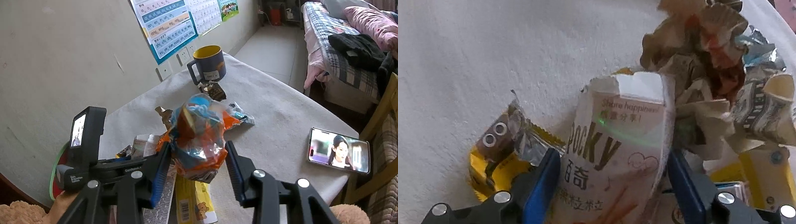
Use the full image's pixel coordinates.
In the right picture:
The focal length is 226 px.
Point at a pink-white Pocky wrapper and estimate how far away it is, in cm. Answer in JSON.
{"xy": [609, 162], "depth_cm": 9.2}
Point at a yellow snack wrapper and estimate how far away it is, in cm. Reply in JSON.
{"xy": [502, 151], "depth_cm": 10.2}
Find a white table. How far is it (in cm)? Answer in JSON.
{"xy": [484, 34], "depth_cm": 15.8}
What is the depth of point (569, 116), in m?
0.15
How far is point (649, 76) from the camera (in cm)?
10.4
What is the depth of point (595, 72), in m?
0.17
